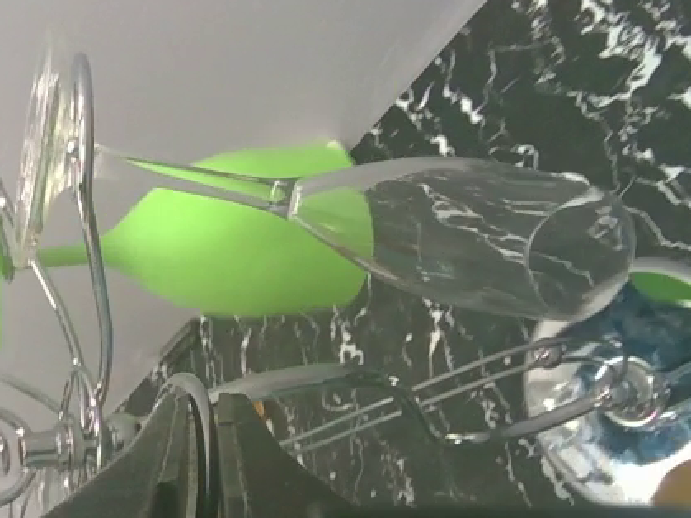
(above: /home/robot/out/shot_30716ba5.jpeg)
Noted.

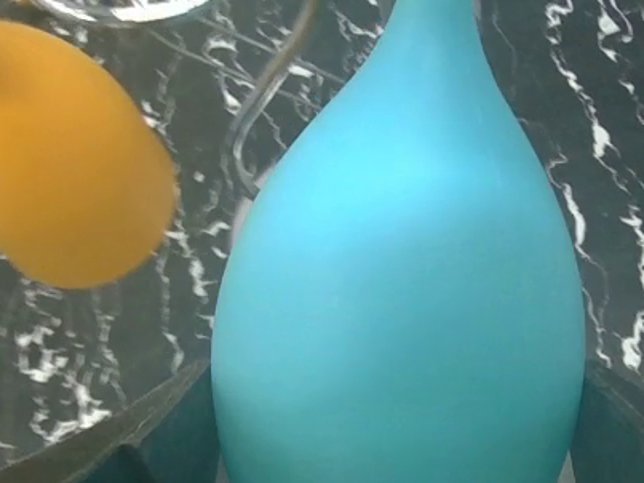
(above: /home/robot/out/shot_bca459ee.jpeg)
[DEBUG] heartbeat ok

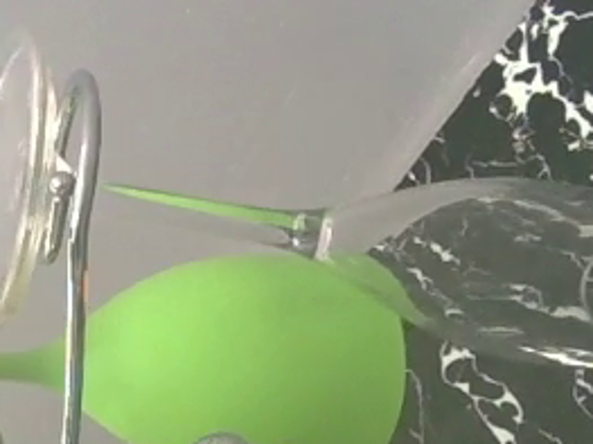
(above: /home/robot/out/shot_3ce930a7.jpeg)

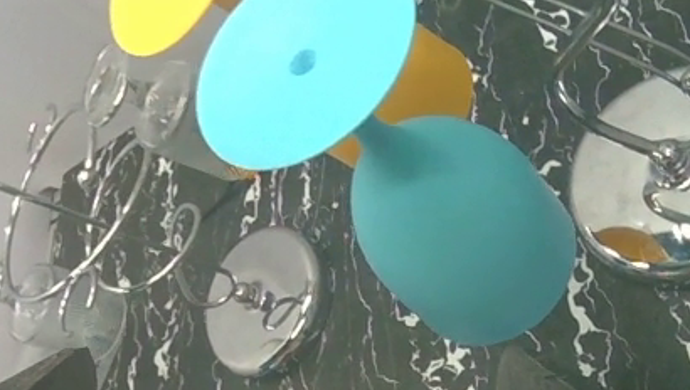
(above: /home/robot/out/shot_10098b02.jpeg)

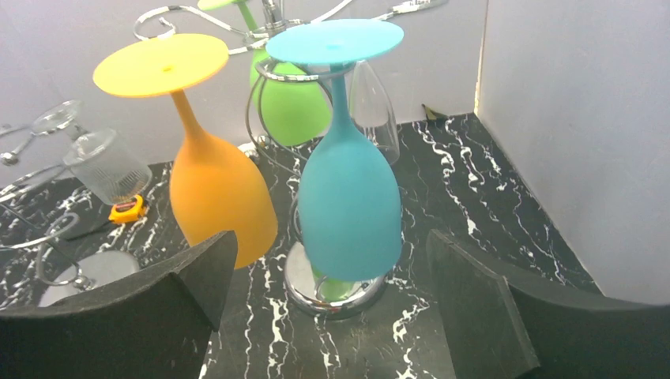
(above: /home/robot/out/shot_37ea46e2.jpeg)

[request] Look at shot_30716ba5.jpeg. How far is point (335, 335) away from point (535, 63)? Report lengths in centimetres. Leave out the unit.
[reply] 26.5
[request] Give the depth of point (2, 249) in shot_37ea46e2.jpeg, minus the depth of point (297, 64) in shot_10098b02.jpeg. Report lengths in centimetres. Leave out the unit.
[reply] 39.5
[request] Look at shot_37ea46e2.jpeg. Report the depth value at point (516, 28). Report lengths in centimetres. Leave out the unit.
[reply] 50.7
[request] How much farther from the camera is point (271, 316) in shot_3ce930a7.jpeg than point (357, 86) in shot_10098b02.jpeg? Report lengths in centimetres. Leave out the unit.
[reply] 13.2
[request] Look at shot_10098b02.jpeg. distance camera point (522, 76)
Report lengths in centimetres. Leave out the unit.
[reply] 59.7
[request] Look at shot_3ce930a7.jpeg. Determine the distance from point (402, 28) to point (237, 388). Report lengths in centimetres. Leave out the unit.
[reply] 31.9
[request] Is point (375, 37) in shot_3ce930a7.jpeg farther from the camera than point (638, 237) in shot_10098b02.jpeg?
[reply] Yes
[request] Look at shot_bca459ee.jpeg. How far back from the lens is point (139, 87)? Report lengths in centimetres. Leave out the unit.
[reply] 59.6
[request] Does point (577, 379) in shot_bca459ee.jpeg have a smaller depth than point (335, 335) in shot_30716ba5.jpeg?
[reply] Yes
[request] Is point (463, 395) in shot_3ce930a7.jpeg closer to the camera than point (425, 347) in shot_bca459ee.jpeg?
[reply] No
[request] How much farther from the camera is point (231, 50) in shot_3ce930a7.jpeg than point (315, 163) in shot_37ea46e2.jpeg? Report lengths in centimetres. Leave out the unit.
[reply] 33.2
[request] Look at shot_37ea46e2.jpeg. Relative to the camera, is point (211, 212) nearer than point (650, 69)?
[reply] Yes
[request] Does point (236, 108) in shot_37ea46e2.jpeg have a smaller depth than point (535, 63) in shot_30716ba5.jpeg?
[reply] No
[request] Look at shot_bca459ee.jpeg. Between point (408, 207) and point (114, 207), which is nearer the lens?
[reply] point (408, 207)
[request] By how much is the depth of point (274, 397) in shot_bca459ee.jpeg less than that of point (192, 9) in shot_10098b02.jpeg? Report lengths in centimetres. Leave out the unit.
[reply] 16.4
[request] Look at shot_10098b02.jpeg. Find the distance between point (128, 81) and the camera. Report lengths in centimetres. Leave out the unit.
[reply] 46.6
